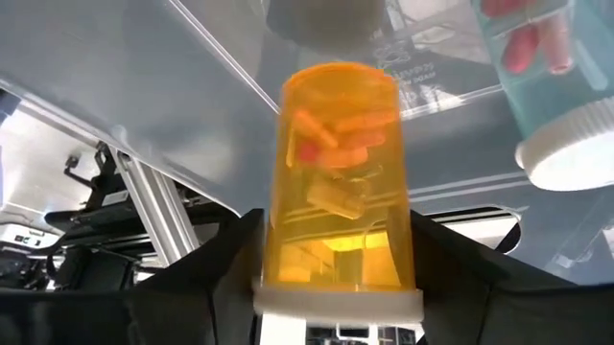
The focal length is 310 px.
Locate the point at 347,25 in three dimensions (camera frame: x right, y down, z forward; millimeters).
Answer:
(18, -61, 129)

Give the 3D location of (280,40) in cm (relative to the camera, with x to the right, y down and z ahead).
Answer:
(-1.0, -5.9, 13.8)

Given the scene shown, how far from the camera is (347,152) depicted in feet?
0.278

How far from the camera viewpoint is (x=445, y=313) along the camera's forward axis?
0.240ft

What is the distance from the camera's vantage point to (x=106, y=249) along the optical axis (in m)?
0.342

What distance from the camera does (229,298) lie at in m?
0.069

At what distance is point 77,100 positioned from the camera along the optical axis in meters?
0.173

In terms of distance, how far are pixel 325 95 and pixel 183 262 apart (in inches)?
2.27

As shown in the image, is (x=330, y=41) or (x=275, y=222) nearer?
(x=275, y=222)

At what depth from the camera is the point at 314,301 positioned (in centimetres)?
7.0

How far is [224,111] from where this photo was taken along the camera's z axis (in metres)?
0.183

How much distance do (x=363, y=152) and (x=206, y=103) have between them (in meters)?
0.122

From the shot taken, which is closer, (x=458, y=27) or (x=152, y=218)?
(x=458, y=27)

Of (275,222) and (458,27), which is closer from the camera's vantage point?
(275,222)

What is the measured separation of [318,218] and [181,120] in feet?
0.467

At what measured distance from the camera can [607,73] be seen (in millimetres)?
71

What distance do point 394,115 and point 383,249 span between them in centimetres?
4.1

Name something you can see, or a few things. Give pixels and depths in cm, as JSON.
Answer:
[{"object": "orange bottle", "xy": [338, 177], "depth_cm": 8.3}]
